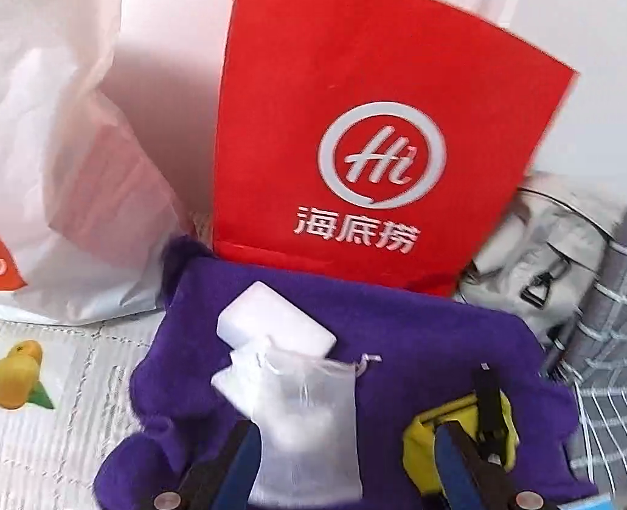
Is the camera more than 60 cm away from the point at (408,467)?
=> No
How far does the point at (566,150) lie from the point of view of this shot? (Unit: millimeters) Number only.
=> 363
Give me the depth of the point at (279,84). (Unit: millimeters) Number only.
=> 218
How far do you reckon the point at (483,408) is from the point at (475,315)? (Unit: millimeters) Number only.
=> 102
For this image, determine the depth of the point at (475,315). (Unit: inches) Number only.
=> 13
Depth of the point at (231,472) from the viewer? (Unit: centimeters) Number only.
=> 8
